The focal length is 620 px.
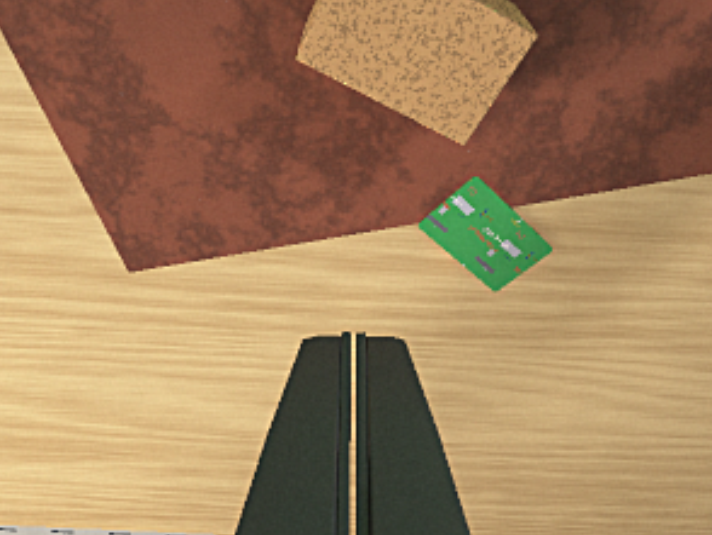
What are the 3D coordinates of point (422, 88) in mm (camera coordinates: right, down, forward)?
(33, -90, 318)

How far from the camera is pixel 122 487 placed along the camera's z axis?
623 mm

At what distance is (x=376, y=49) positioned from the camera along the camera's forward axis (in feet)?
1.009

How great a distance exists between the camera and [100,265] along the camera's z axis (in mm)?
462

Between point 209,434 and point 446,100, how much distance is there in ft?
1.288

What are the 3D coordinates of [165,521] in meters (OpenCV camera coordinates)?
(-0.204, 0.272, 0.658)

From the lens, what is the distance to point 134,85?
38.2 centimetres

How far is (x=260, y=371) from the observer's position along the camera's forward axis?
525 mm

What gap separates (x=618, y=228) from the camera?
43.9 cm

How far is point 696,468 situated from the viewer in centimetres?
59.4

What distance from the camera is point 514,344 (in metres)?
0.504
